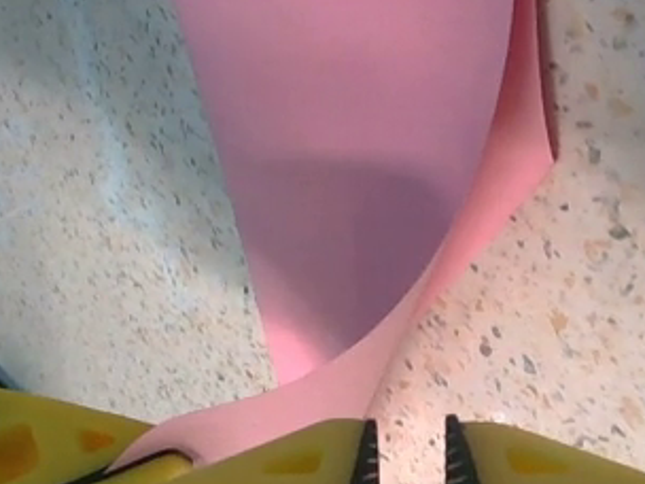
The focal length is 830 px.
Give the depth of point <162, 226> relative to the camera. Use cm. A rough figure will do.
24

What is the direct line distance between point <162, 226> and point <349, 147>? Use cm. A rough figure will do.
10

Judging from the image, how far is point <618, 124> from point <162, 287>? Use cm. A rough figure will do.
18

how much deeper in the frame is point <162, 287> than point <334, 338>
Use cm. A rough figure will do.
7

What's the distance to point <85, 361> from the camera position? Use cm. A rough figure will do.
37

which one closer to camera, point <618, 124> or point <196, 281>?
point <618, 124>

